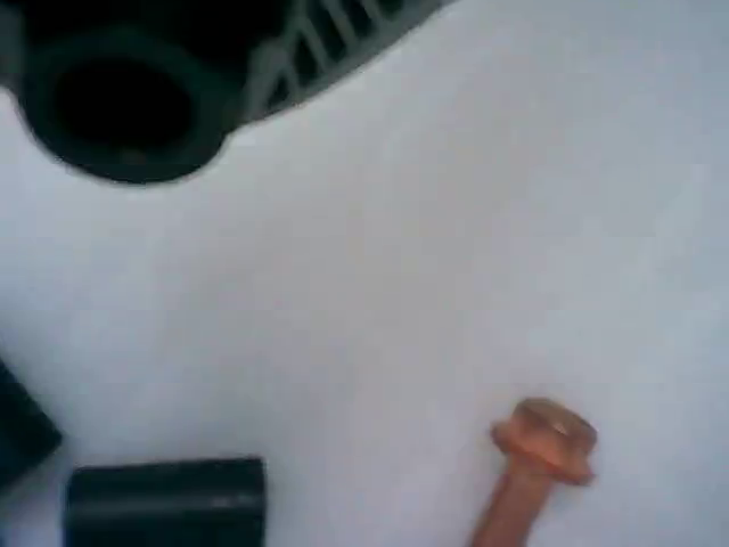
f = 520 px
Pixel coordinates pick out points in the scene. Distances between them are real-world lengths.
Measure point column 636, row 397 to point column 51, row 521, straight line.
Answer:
About 24.8 cm.
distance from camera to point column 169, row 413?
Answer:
About 21.0 cm.
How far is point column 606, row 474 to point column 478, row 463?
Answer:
About 5.7 cm.
